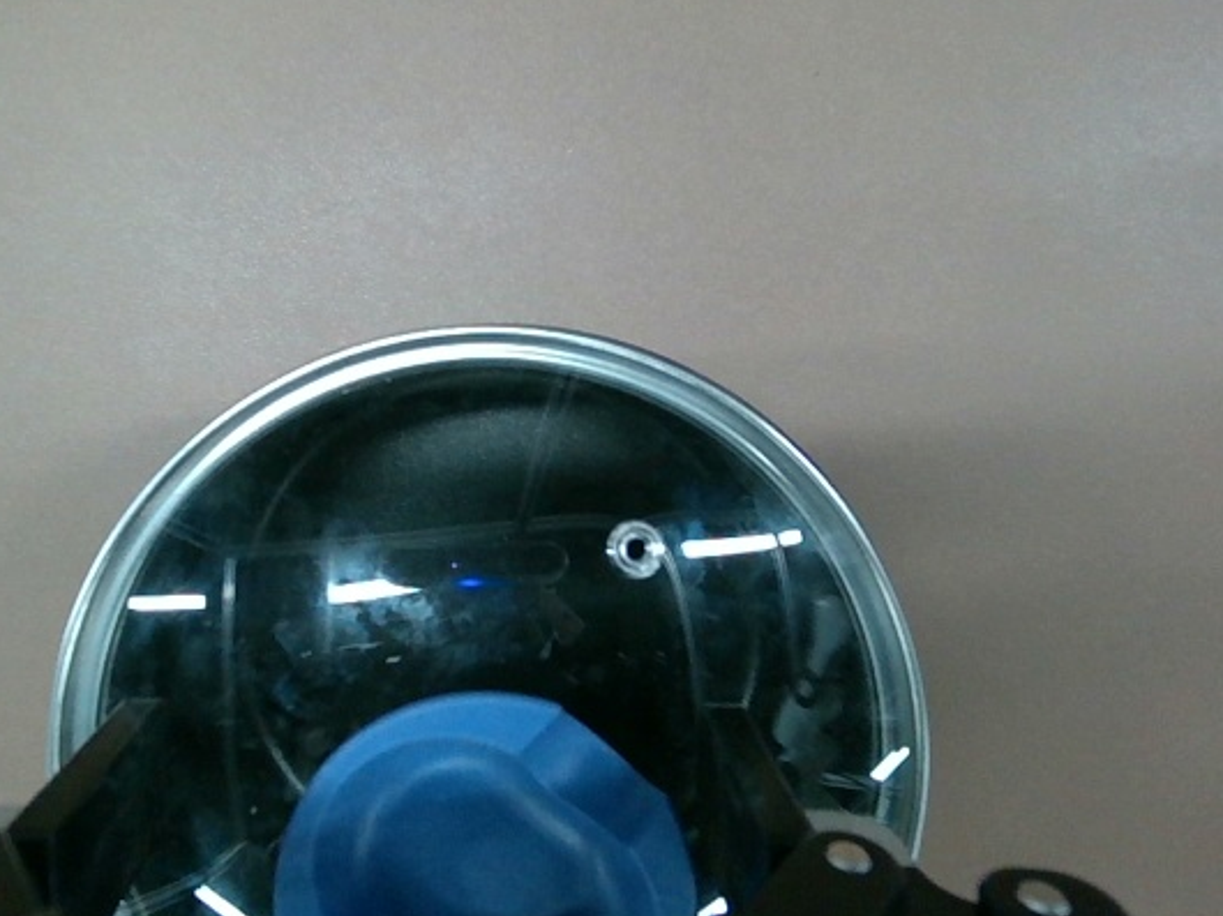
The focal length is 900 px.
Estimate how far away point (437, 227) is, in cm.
25.5
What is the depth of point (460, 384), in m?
0.175
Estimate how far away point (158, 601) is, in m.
0.170
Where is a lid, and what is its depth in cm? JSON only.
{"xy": [541, 513], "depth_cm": 17.8}
